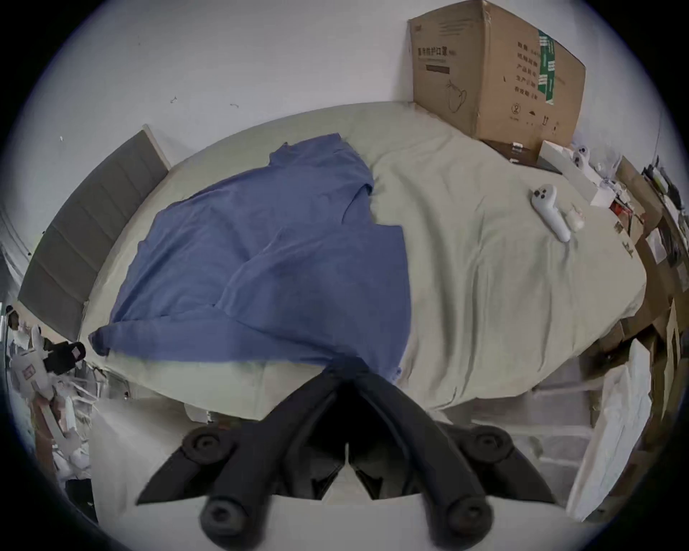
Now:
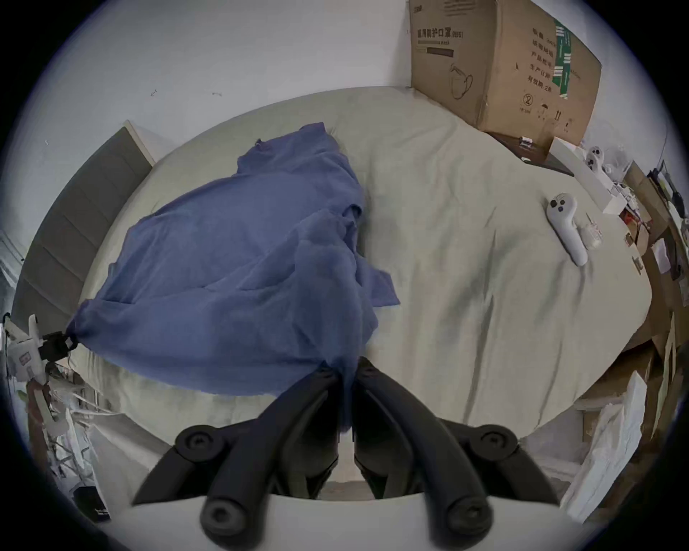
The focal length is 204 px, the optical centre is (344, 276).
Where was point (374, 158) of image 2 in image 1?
[381, 164]
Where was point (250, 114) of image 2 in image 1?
[265, 125]
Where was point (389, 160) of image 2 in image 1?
[394, 165]
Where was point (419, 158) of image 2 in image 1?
[419, 164]
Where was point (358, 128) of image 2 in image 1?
[367, 139]
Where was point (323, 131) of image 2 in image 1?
[339, 138]
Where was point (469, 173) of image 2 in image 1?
[462, 175]
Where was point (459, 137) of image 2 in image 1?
[455, 146]
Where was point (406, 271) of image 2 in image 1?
[409, 246]
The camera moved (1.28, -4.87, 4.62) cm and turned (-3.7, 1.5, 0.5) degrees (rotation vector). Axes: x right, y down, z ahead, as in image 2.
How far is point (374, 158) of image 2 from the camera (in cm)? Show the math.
In image 1: (381, 164)
Lens distortion: too large to triangulate
Estimated depth ≈ 30.4 cm
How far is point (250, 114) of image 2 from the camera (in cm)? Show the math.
In image 1: (265, 125)
Lens distortion: too large to triangulate
Estimated depth ≈ 64.7 cm
